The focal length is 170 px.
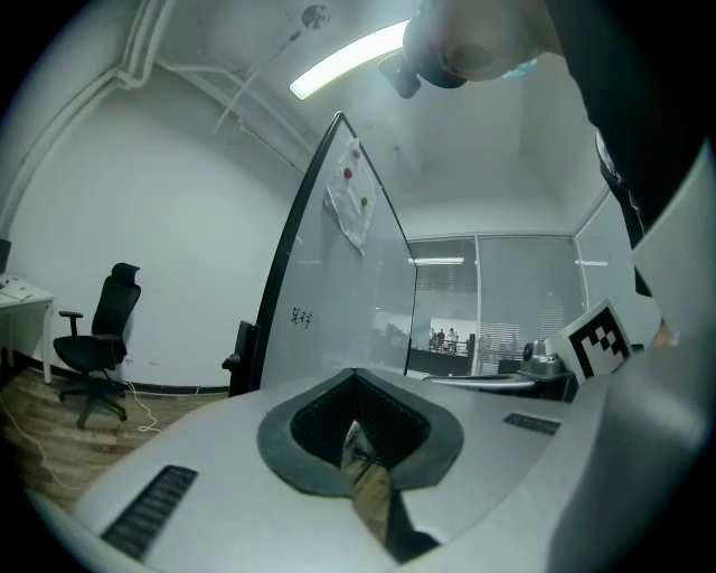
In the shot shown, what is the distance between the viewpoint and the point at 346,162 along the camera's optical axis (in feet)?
1.220

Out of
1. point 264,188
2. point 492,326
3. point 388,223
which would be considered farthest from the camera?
point 264,188

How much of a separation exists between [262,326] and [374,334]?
1.430ft

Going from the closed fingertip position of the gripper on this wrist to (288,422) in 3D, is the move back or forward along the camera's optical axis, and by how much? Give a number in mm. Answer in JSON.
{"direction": "back", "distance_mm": 57}

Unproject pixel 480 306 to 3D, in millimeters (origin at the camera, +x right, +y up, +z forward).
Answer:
(1349, -202, 1567)

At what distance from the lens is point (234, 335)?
1.560 m

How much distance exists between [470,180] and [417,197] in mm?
821

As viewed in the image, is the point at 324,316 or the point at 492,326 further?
the point at 492,326

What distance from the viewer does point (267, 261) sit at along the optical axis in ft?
6.325

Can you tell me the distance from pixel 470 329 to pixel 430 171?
2.308 meters

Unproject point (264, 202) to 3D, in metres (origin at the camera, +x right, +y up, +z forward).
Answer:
(-1.129, 1.068, 1.829)

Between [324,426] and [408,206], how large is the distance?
103.52 inches

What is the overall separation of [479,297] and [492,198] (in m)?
1.362

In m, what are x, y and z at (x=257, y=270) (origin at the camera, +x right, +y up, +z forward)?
(-1.143, 0.202, 1.820)

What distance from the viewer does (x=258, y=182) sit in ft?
5.704

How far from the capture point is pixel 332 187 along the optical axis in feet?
1.096

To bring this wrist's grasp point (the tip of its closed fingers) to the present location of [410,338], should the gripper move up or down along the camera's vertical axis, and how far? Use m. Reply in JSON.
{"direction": "down", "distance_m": 0.347}

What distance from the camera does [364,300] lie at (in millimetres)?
499

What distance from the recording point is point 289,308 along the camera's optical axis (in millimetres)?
260

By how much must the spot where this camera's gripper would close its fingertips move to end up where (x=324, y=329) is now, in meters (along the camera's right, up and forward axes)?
(-0.071, -0.035, 0.232)

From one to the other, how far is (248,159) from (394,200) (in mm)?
2084

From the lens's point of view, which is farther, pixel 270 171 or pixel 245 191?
pixel 270 171

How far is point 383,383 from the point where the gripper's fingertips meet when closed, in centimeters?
2.7

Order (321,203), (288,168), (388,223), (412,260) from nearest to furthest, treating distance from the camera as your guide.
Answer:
1. (321,203)
2. (388,223)
3. (412,260)
4. (288,168)

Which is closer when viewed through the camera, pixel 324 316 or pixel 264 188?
pixel 324 316

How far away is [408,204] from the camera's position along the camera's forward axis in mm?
2256

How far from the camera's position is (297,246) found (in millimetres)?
267
